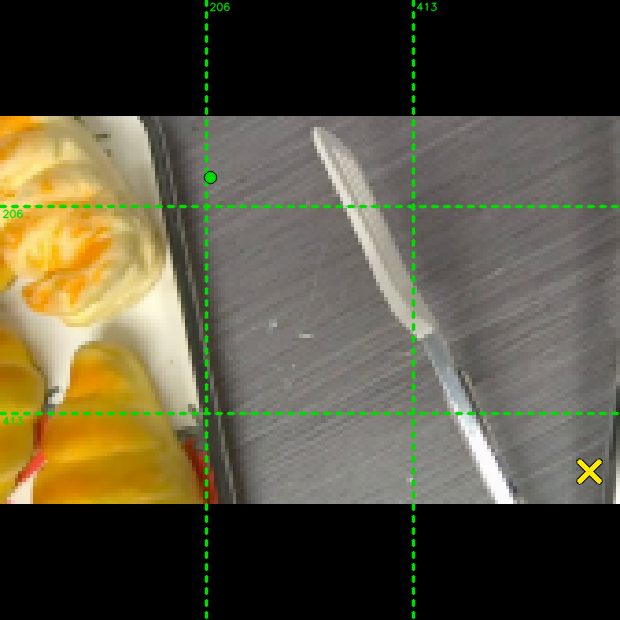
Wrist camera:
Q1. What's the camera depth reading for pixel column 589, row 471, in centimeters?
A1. 23

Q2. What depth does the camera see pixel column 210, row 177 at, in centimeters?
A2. 30

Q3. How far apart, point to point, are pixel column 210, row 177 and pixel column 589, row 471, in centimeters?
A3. 23

